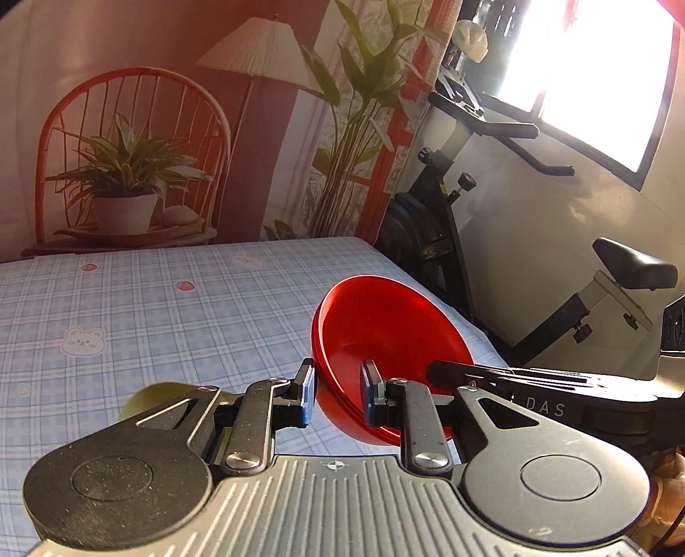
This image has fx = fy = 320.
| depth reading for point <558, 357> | 826mm. |
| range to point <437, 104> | 610mm. |
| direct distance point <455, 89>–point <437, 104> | 273mm. |
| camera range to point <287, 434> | 299mm. |
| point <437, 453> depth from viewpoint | 61mm. |
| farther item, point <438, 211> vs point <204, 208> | Point <438, 211>. |
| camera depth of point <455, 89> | 772mm. |
